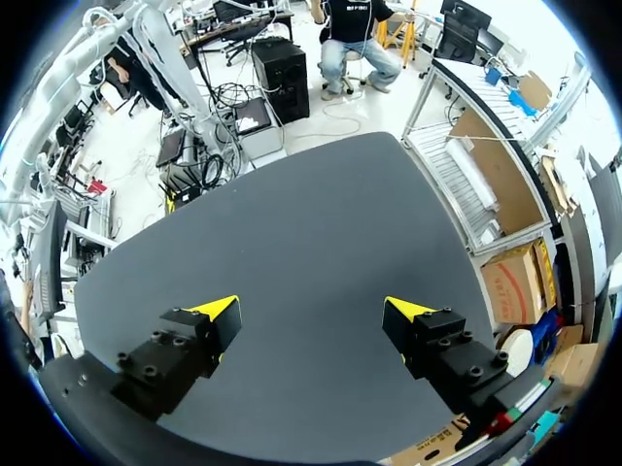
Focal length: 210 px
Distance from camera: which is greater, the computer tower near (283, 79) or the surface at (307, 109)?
the surface at (307, 109)
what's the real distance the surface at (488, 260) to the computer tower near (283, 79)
180 cm
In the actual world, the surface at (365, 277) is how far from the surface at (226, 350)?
28 cm
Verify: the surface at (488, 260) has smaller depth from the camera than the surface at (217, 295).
no
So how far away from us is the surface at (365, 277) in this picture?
32 cm
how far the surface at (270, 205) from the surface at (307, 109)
128 cm
